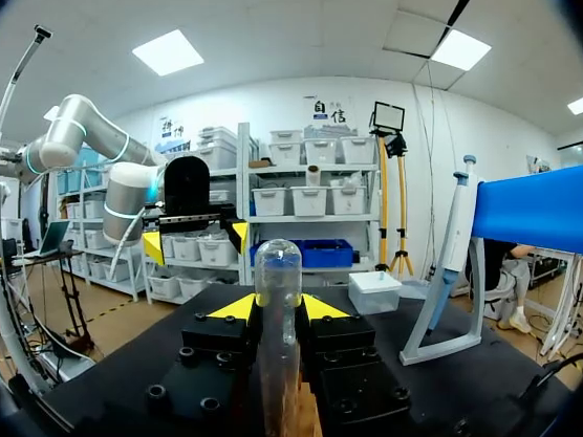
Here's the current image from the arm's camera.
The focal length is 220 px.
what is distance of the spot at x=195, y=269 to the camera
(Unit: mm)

2235mm

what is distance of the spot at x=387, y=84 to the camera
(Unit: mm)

2205mm

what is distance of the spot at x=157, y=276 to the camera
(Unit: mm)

2143mm

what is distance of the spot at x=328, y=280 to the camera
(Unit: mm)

2053mm

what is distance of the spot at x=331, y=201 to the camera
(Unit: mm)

1838mm

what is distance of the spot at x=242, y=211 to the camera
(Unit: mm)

1850mm

